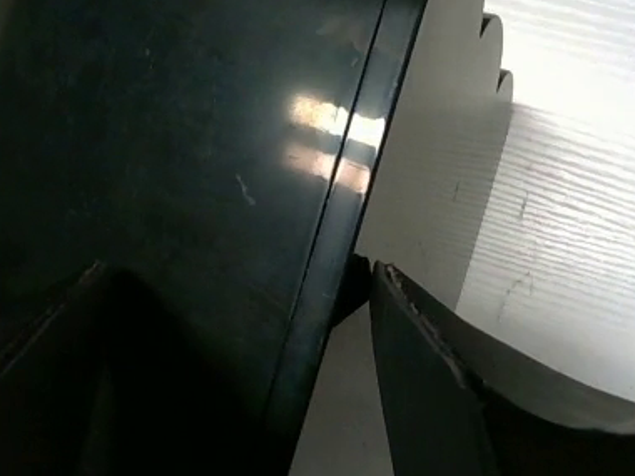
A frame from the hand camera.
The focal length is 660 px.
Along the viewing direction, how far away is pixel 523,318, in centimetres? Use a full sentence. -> Relative to the camera, pixel 523,318 sits at a depth of 29.5 centimetres.
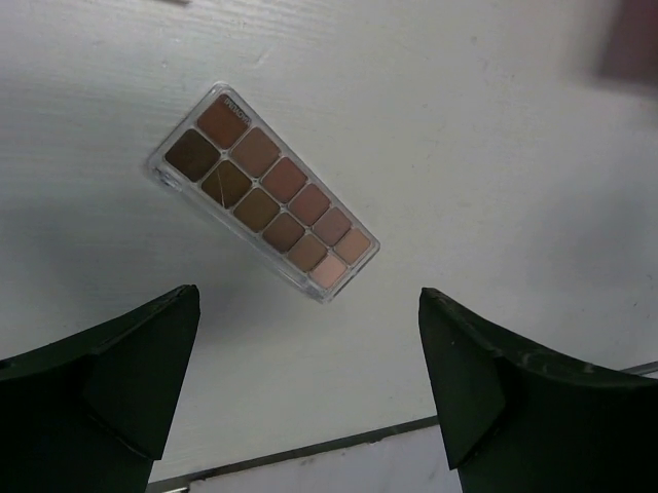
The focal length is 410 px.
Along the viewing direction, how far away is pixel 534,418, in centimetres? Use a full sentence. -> Relative to the camera, pixel 534,418 sits at a depth of 6.7 centimetres.
